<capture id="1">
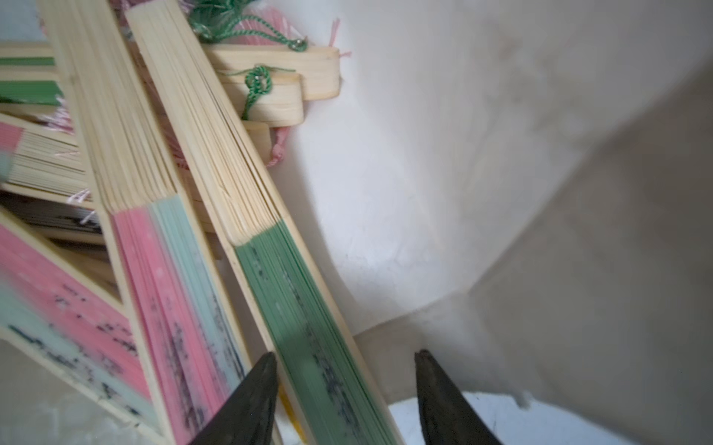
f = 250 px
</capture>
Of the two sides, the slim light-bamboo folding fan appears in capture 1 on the left.
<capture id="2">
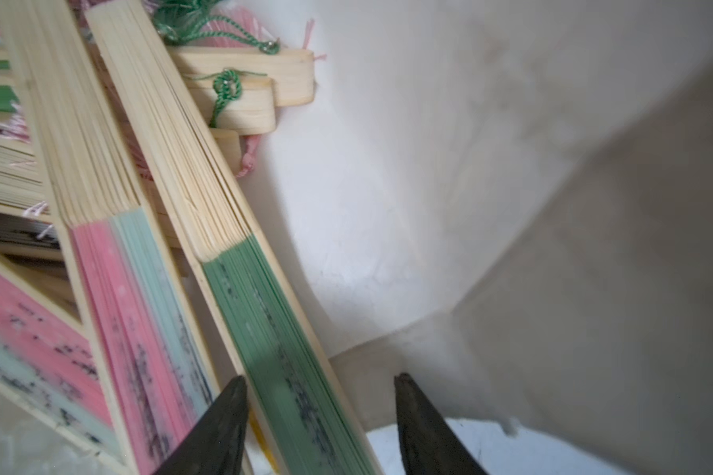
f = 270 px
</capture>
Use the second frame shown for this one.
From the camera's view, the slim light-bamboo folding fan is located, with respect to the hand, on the left.
